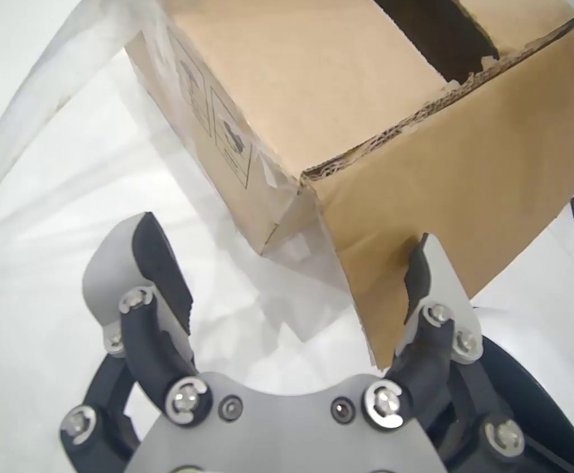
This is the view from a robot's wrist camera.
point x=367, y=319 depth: 13.2 cm
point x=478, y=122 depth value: 13.0 cm
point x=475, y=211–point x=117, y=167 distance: 28.9 cm
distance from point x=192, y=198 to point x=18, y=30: 28.0 cm
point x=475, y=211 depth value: 15.2 cm
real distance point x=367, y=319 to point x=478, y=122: 11.5 cm
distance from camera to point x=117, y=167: 24.3 cm
